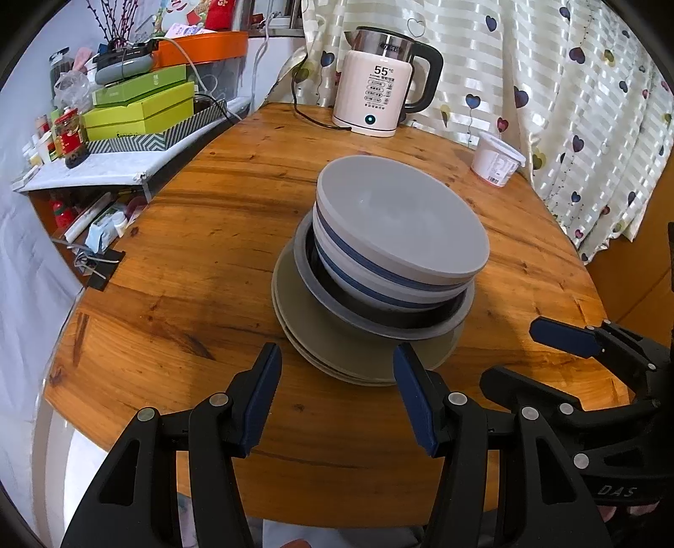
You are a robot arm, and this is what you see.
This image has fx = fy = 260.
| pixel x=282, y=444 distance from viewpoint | 5.6 inches. |
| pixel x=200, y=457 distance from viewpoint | 1.9 inches. |
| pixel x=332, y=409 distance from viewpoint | 6.3 inches. |
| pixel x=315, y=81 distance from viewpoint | 21.3 inches. |
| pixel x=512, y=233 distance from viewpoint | 13.4 inches. |
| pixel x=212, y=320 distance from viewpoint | 7.3 inches. |
